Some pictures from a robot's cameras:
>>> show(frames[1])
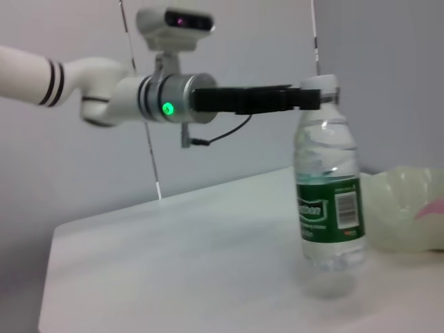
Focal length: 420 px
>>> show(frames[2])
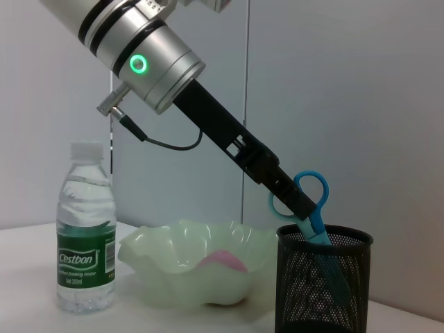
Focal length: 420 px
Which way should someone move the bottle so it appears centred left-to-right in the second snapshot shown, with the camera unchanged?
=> right
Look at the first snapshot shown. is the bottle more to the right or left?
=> right
